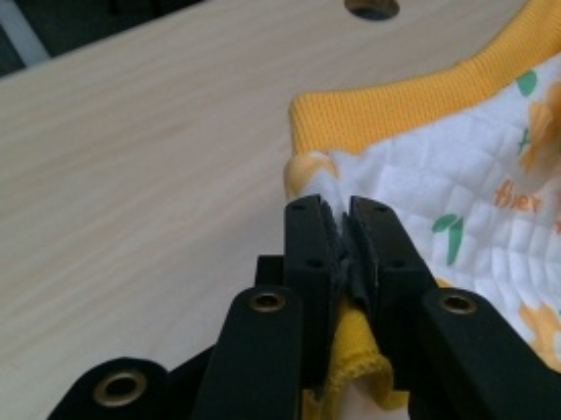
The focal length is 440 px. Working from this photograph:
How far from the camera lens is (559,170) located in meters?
0.139

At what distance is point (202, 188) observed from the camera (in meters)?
0.279

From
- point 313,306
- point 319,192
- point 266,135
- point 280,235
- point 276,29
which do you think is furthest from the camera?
point 276,29

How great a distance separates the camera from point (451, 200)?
0.113 meters

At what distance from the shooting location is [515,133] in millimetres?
115

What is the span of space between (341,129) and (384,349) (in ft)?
0.191

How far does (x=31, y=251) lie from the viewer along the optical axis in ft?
0.828

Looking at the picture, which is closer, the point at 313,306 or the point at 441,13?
the point at 313,306

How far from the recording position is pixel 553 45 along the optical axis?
154 millimetres

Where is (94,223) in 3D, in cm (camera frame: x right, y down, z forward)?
(-10.9, 0.8, 26.4)

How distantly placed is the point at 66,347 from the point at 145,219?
81 millimetres

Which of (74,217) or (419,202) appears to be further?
(74,217)

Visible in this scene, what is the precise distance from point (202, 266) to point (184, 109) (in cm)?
12.5

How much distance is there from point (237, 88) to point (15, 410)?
0.238 m

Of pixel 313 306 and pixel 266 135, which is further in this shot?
pixel 266 135

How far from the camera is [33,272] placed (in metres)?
0.246

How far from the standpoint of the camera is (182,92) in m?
0.326

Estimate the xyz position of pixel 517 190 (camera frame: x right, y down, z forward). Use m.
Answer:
(0.070, -0.006, 0.128)

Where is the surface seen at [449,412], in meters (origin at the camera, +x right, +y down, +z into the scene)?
(0.024, 0.029, 0.062)

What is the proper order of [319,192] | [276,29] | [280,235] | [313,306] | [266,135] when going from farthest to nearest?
[276,29]
[266,135]
[280,235]
[319,192]
[313,306]

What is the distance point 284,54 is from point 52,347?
26.1 cm

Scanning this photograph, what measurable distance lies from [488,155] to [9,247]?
252mm

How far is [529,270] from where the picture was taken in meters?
0.142
